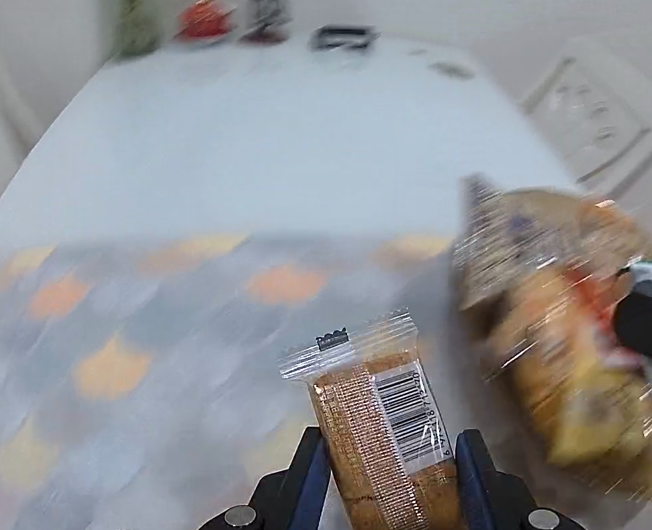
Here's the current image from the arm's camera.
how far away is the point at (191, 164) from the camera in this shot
Approximately 41.5 cm.
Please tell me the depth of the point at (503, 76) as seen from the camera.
Approximately 84.9 cm.
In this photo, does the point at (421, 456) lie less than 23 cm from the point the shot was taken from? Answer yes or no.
Yes.
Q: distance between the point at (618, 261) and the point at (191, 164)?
Approximately 40.3 cm.
